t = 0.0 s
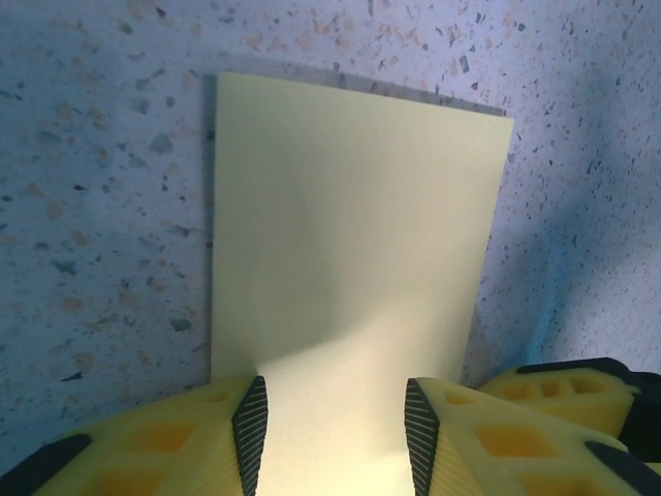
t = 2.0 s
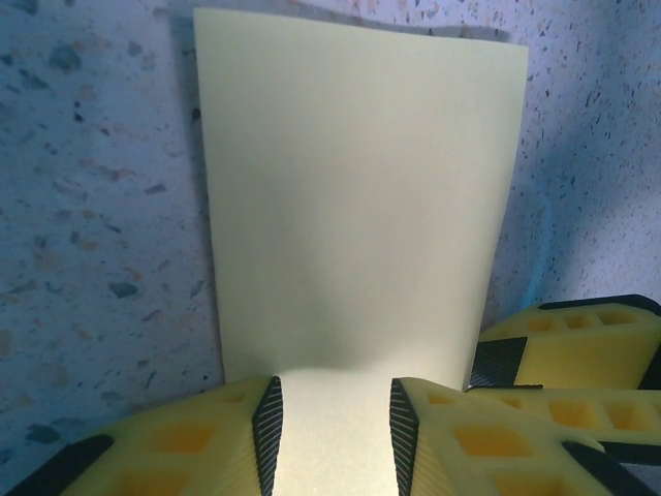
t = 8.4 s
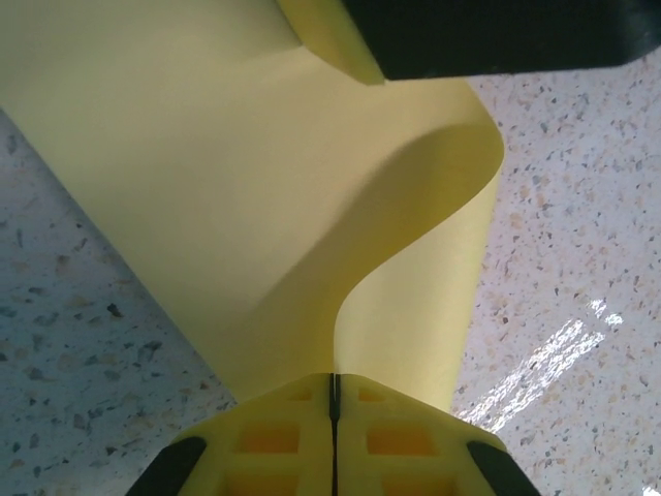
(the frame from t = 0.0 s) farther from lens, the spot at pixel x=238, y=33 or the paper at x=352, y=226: The paper at x=352, y=226.
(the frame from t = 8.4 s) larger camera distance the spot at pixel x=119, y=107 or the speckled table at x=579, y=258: The speckled table at x=579, y=258.
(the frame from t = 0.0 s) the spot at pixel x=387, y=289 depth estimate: 11.4 centimeters.
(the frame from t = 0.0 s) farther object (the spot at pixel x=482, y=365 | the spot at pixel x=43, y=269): The spot at pixel x=482, y=365.
